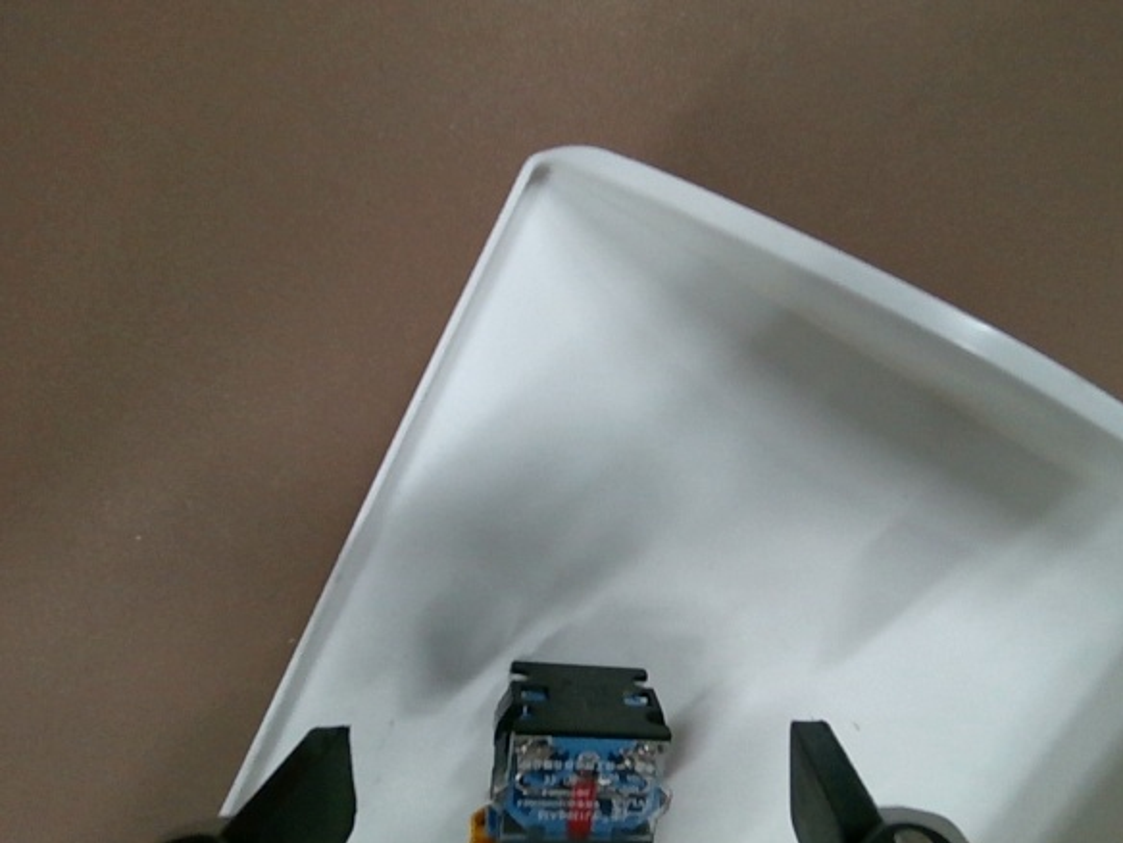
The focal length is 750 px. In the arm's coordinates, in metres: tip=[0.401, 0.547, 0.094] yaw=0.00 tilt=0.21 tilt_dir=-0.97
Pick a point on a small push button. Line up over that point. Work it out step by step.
Small push button: at (579, 768)
Where the gripper would land: (571, 736)
Offset right in the image ≈ 0.001 m
Offset up in the image ≈ 0.000 m
Image right, in the arm's axes = (cos(yaw), sin(yaw)) = (cos(0.00), sin(0.00)) = (1.000, 0.000)
Image up, in the arm's axes = (-sin(yaw), cos(yaw)) = (0.000, 1.000)
Move = offset right * image right + offset up * image up = 0.001 * (1.000, 0.000) + 0.000 * (0.000, 1.000) = (0.001, 0.000) m
Goal = tip + move = (0.401, 0.547) + (0.001, 0.000) = (0.402, 0.547) m
Distance to move = sqrt(0.001^2 + 0.000^2) = 0.001 m
Lined up before the move (within 0.02 m)? 0.001 < 0.02, so yes
